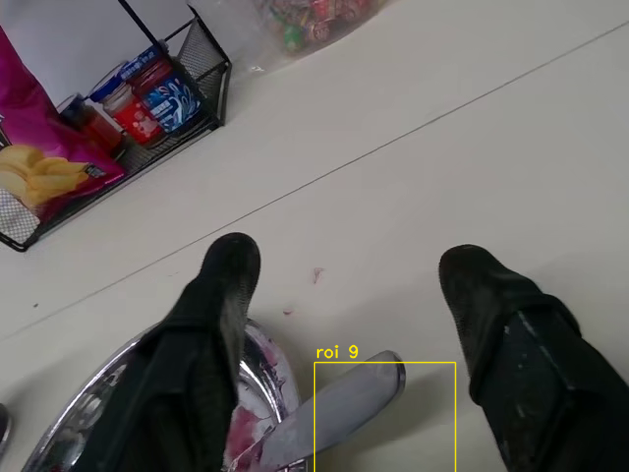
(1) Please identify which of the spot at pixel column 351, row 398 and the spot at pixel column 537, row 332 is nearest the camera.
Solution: The spot at pixel column 537, row 332.
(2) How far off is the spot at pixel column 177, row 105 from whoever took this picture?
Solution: 382 mm.
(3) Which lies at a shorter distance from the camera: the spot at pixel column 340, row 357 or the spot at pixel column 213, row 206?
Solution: The spot at pixel column 340, row 357.
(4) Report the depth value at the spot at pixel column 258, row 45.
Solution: 436 mm.
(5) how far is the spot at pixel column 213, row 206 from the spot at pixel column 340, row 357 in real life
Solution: 179 mm.
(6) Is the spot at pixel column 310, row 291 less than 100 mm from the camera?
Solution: No.
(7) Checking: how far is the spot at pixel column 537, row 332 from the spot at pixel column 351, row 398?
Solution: 52 mm.
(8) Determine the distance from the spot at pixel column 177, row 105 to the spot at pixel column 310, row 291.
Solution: 284 mm.
